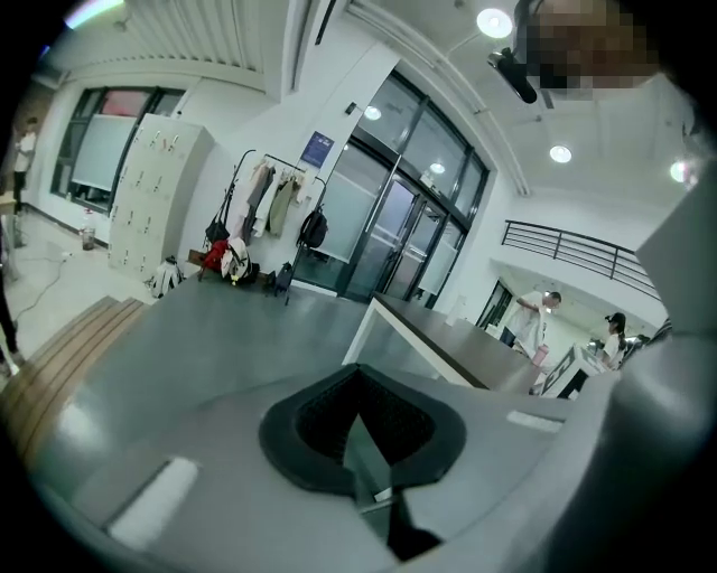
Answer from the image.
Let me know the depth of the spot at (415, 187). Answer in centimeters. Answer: Its depth is about 294 cm.
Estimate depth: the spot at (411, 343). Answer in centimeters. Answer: 62 cm from the camera.
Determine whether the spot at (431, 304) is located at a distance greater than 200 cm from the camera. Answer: yes
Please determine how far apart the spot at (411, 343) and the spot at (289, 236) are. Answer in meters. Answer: Roughly 2.06 m in a straight line.
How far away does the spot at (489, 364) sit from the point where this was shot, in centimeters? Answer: The spot at (489, 364) sits about 51 cm away.
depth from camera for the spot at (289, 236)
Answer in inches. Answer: Somewhere near 83 in.
